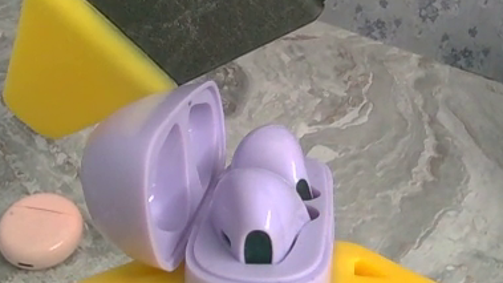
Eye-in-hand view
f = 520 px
Question: Imagine arms parked at each side of the frame. Which arm, left or right, would need to stretch less to reach the lilac charging case at (153, 166)?
Answer: left

Question: To blur out the part of the lilac charging case at (153, 166) for privacy, which half of the image should I blur, left or right?
Answer: left

